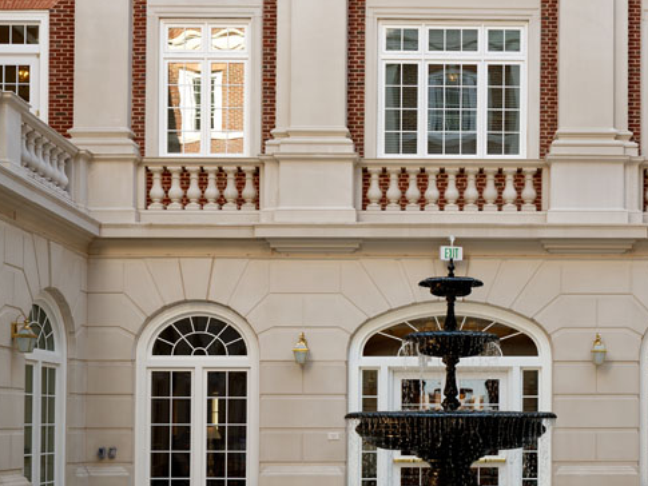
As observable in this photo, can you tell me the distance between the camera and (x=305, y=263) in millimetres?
19413

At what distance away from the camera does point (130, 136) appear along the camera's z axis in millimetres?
19679

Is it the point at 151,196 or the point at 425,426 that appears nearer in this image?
the point at 425,426

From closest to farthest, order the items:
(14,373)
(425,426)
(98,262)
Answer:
(425,426), (14,373), (98,262)

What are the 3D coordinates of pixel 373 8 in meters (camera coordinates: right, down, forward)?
(0.63, -3.02, 19.66)

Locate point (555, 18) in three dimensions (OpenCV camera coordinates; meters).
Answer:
(2.98, -2.90, 19.53)

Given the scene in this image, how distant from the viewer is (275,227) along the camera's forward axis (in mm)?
19166

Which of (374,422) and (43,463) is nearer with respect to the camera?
(374,422)

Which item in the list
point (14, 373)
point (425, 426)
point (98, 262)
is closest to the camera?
point (425, 426)

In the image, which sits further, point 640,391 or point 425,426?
point 640,391

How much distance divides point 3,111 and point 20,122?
58cm

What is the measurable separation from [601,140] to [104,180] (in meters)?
6.28

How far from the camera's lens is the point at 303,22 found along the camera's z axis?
63.7ft

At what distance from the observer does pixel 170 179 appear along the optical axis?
65.4 ft

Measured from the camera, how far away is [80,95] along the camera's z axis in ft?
64.7

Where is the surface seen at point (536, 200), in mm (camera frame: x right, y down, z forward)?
(2696, -531, 19344)

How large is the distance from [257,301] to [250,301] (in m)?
0.09

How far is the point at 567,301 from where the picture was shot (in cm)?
1917

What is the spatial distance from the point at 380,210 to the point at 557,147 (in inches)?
93.7

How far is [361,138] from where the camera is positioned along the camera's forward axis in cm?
1966

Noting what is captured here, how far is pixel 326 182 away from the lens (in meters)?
19.3

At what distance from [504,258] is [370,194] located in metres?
1.87

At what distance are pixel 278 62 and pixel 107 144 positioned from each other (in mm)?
2391
